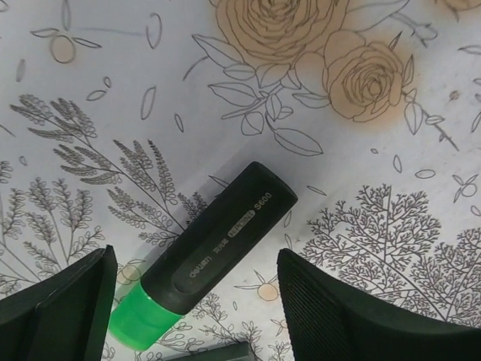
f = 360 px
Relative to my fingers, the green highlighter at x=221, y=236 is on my right.
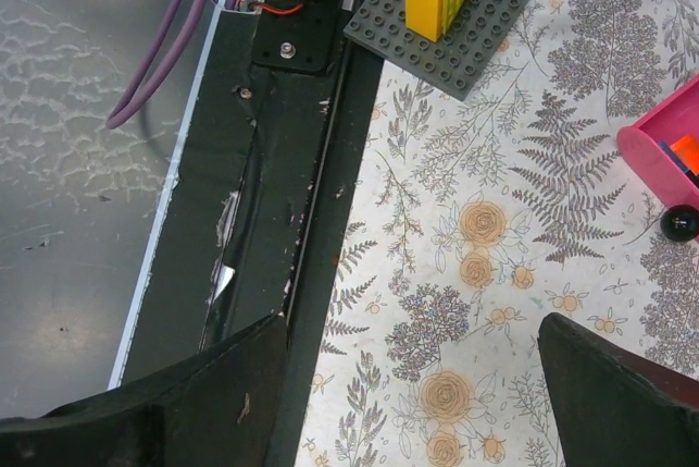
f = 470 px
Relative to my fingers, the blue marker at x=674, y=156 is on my right.
